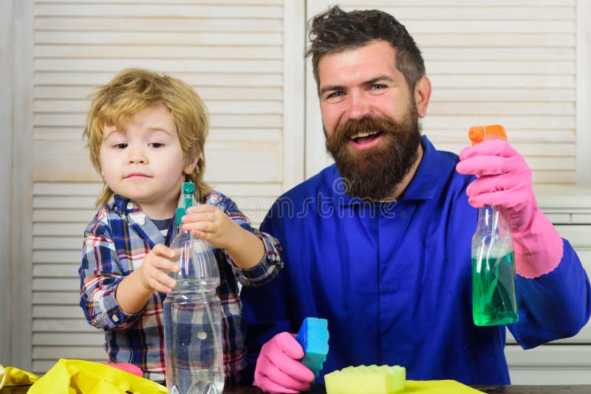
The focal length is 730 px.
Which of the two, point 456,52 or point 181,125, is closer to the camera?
point 181,125

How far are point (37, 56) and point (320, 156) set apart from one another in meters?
1.05

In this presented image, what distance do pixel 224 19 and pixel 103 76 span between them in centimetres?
47

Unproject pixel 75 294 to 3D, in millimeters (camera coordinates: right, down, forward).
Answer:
(-769, 340, 2551)

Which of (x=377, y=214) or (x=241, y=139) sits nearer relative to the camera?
(x=377, y=214)

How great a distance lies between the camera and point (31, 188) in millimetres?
2557

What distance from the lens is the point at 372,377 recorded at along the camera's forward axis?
3.32 feet

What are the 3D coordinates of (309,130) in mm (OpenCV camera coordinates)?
(50, -231, 2541)

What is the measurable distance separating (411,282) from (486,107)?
1181 mm

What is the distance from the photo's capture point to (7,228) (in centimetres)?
255

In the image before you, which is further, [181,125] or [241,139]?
[241,139]

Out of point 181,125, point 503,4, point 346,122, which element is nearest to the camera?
point 181,125

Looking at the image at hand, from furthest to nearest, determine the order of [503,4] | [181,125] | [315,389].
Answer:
[503,4]
[181,125]
[315,389]

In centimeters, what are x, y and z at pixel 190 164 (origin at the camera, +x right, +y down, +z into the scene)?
(-20, -6, 141)

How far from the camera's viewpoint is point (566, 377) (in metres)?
2.33

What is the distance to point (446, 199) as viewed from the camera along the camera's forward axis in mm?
1621

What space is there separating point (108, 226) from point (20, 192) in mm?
1361

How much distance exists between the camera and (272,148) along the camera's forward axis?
8.38ft

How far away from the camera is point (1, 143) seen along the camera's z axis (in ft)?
8.31

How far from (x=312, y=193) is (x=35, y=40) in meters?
1.37

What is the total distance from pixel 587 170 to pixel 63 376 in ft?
7.05

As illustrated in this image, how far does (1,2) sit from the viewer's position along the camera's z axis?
251 centimetres

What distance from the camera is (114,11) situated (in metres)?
2.53
